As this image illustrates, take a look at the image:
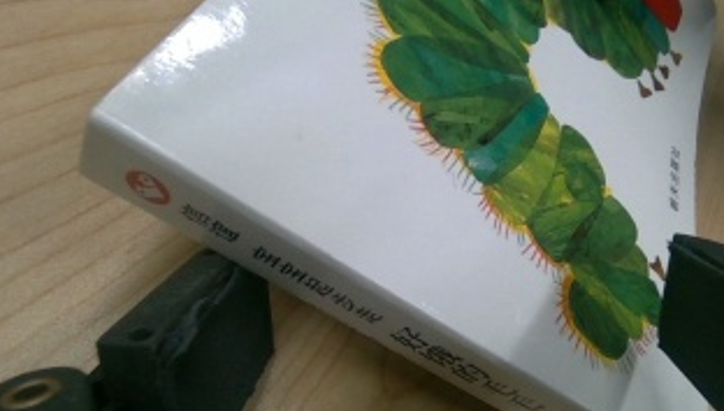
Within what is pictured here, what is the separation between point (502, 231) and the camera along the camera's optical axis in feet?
0.29

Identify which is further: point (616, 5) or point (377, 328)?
point (616, 5)

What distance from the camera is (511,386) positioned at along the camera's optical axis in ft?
0.27

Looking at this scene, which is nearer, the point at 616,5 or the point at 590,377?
the point at 590,377

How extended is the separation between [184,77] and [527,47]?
0.256 ft

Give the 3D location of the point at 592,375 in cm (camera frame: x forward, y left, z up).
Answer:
(8.5, -4.1, -3.0)

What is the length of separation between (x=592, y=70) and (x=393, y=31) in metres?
0.07

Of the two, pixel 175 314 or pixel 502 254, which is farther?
pixel 502 254

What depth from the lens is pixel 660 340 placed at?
88 millimetres

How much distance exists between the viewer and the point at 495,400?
0.283 feet

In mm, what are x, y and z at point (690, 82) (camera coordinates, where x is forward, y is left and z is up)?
(165, -114, 43)

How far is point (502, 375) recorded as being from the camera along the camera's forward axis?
80 mm

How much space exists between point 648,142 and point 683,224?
25mm

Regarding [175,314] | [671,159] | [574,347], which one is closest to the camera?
[175,314]

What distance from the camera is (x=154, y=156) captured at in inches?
2.74

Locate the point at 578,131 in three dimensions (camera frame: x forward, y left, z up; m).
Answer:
(0.113, -0.050, 0.017)

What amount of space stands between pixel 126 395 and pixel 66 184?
69mm

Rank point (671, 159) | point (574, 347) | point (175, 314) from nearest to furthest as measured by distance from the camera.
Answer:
point (175, 314), point (574, 347), point (671, 159)

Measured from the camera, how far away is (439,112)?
0.306 ft

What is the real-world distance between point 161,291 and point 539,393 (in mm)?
62

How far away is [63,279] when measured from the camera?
101mm

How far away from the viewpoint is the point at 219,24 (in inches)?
3.19

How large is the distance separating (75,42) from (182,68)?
78 millimetres
